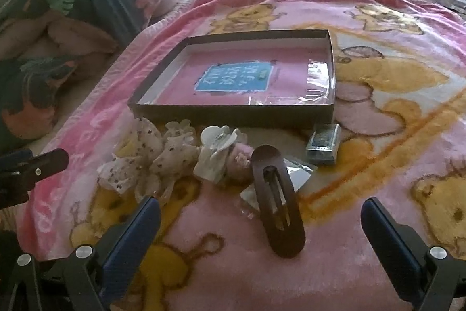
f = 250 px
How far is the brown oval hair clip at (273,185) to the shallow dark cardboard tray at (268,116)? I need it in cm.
about 10.4 centimetres
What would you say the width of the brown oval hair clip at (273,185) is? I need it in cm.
about 3.3 centimetres
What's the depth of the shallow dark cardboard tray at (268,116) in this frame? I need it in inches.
about 11.7 inches
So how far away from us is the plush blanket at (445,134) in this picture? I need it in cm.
about 26.3 centimetres
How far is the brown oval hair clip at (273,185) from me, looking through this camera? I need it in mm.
about 219 millimetres
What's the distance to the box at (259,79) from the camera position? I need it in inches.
about 15.3 inches
